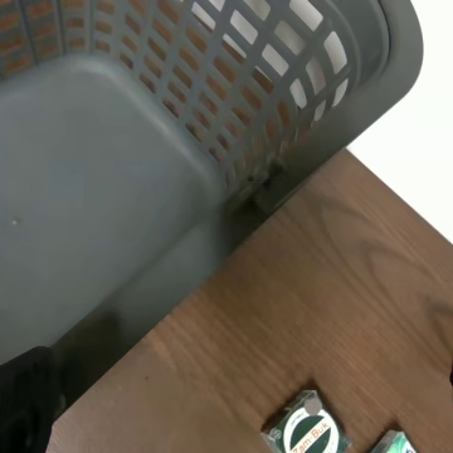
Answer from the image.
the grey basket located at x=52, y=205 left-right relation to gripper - left
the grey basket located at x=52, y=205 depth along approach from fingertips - 261 millimeters
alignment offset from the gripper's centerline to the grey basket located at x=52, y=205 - left: 177 millimeters, down: 69 millimeters
